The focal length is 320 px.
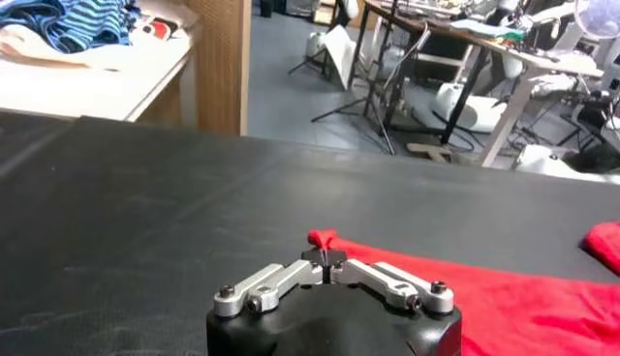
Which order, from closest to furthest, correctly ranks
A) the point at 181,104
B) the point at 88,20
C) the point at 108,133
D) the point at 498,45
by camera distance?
the point at 108,133
the point at 88,20
the point at 181,104
the point at 498,45

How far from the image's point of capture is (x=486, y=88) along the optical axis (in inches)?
102.31

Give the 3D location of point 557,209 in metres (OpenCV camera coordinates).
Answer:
(0.294, 0.036, 0.375)

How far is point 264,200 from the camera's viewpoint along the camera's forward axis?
0.300 m

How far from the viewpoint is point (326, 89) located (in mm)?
2876

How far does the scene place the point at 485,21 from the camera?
2.417 m

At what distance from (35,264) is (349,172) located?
0.918ft

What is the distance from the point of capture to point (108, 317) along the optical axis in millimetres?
189

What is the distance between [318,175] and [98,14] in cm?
47.7

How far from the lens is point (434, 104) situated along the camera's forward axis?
9.461 ft

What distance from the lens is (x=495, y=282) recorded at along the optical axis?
25.8 cm

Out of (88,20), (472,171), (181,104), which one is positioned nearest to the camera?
(472,171)

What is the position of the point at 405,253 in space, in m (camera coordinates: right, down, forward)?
(0.082, 0.065, 0.277)

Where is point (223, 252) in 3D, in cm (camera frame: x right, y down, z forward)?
(-6.7, 5.6, 24.4)

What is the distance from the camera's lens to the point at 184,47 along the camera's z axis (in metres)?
0.677

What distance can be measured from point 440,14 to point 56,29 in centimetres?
265.9

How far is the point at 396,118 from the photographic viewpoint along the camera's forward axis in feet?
8.365

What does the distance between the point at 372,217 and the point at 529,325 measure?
144mm

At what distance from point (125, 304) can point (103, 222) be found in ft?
0.259

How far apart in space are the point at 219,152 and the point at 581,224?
0.417 m

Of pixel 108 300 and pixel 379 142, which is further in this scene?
pixel 379 142

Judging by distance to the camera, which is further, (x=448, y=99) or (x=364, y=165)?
(x=448, y=99)

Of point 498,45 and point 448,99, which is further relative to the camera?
point 448,99
